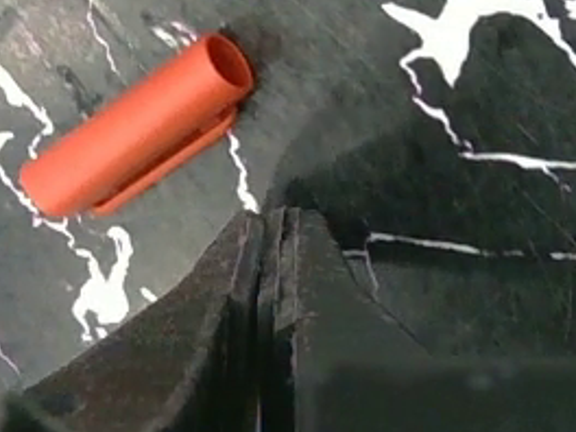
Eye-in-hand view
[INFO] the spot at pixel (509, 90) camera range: 5in
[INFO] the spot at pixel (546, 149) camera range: 5in
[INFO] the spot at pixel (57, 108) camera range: 6in
